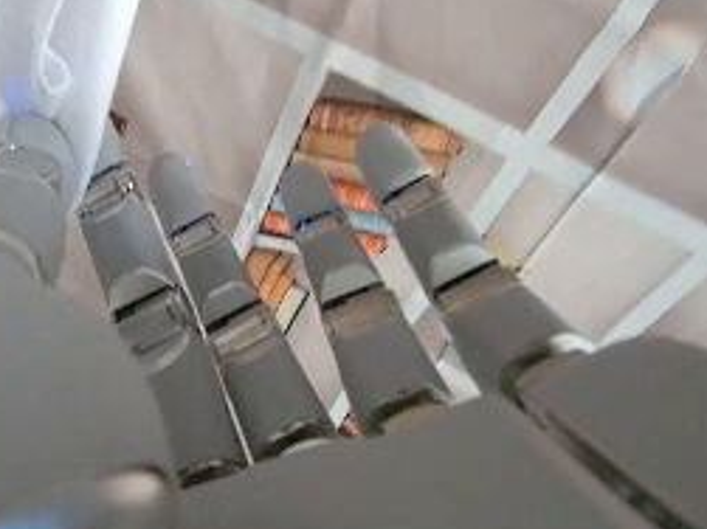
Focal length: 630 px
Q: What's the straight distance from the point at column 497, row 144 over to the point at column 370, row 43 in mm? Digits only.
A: 110
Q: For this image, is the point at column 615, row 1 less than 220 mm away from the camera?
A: no
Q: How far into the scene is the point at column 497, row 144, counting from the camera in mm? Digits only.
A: 483
